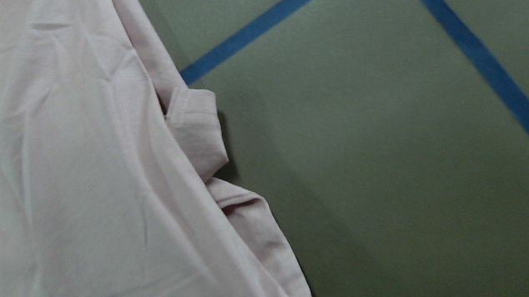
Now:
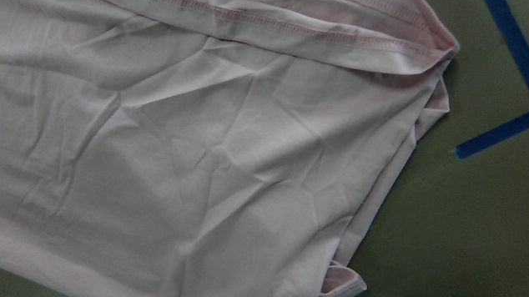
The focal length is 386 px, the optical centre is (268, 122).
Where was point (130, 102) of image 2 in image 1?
out of view
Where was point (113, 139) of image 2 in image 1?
out of view
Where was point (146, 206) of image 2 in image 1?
out of view
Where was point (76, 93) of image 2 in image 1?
out of view
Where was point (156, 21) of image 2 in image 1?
out of view
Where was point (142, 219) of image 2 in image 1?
out of view
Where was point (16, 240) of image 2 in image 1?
out of view
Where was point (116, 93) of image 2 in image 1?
out of view
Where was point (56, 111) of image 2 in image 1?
out of view
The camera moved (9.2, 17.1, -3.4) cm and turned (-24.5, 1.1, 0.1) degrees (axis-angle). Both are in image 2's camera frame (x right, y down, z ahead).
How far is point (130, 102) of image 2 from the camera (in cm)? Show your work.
In image 1: out of view, so can't triangulate
Estimated depth ≈ 28.3 cm
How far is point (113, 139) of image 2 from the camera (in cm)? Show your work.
In image 1: out of view, so can't triangulate
Estimated depth ≈ 29.3 cm
